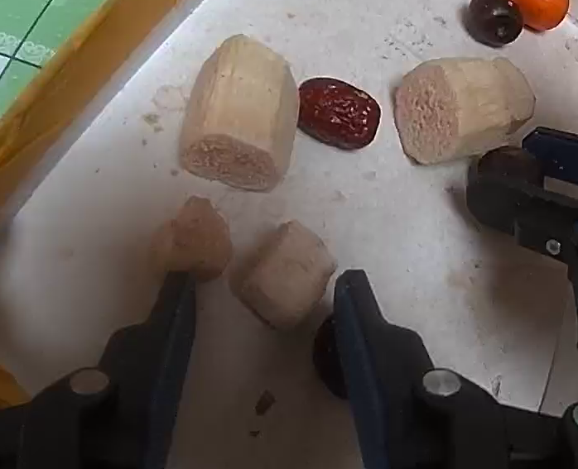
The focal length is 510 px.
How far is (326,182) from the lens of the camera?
16.4 cm

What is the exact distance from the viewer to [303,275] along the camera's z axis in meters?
0.129

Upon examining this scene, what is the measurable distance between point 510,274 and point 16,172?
164mm

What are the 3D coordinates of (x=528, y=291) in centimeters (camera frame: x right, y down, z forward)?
(8.9, 2.4, 17.4)

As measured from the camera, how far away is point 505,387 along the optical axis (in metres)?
0.158

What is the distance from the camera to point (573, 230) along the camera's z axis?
0.414ft

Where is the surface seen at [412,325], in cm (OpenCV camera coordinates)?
(3.9, 3.0, 15.7)

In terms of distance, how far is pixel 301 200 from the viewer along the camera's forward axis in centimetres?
16.0

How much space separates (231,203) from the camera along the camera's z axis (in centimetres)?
15.2

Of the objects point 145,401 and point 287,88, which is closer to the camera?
point 145,401

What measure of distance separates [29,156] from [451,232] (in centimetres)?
13.7

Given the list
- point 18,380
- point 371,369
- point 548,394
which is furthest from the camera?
point 548,394

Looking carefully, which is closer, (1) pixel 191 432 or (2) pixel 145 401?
(2) pixel 145 401

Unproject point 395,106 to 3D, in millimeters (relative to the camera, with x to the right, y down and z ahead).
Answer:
(40, -47, 183)

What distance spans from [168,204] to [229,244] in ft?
0.077

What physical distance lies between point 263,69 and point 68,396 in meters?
0.098

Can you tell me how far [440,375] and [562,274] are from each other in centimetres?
12.8

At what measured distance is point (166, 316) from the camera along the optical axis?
4.02 inches

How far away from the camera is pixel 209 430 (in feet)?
0.421

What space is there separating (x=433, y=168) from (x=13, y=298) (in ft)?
0.475

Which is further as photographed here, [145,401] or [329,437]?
[329,437]

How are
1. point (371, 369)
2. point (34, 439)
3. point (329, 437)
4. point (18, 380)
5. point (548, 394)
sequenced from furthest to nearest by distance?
point (548, 394) > point (329, 437) > point (18, 380) > point (371, 369) > point (34, 439)

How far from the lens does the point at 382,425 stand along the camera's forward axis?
0.257 ft
